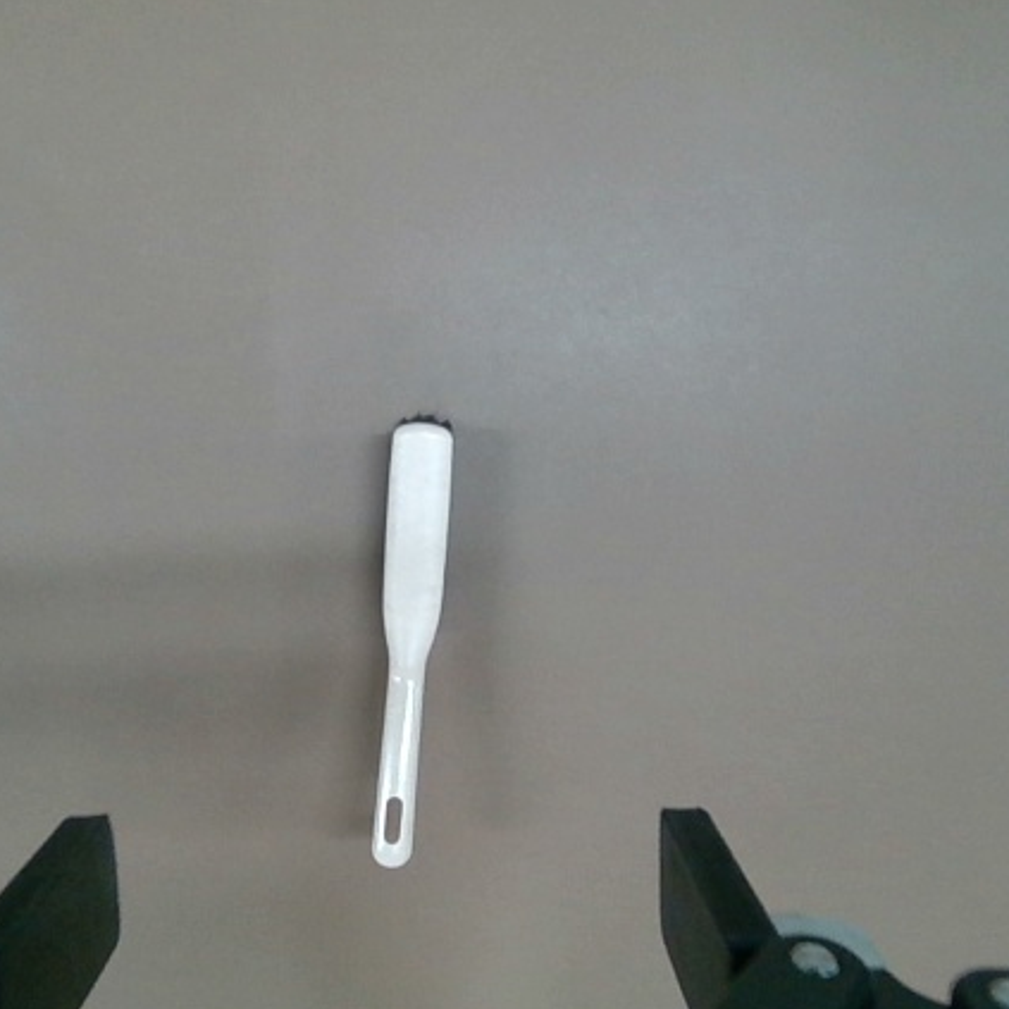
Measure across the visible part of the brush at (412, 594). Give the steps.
Real size: about 27.6 cm
Opposite edges: (394, 867), (424, 420)
Apparent size = sqrt((424 - 394)^2 + (867 - 420)^2) = 448 px
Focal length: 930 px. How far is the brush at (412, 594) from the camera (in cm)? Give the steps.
Distance = focal length * real size / apparent size = 930 * 27.6 / 448 = 57.3 cm
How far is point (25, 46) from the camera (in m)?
0.61
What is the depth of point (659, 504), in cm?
63.2
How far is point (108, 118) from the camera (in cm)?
61.3
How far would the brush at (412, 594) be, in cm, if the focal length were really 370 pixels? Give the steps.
Distance = focal length * real size / apparent size = 370 * 27.6 / 448 = 22.8 cm
